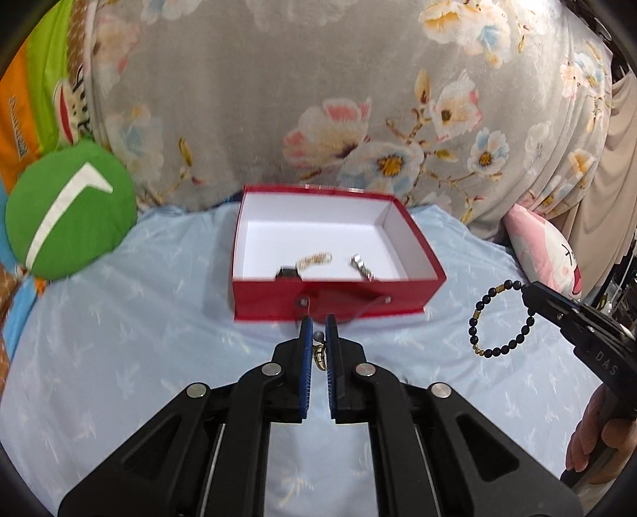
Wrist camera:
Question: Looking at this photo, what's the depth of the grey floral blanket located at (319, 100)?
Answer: 40.5 cm.

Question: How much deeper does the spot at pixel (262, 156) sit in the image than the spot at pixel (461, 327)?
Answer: 9.8 cm.

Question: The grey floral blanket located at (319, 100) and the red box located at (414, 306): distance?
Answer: 42.7 cm.

